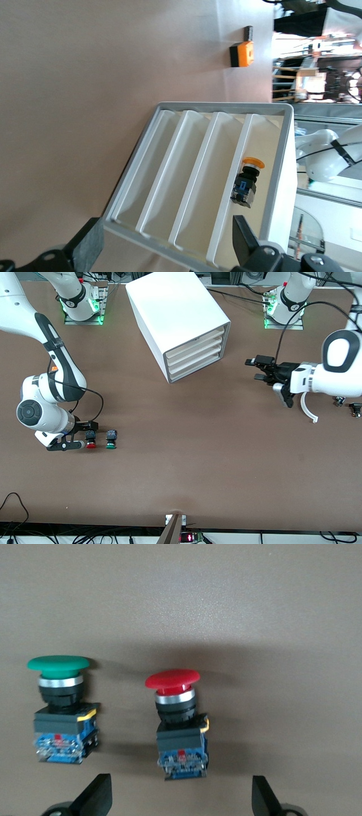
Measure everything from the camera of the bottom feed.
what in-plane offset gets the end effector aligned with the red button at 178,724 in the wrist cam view Left 0.4 cm, up 3.7 cm
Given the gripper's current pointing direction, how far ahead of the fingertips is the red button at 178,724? 1.4 cm
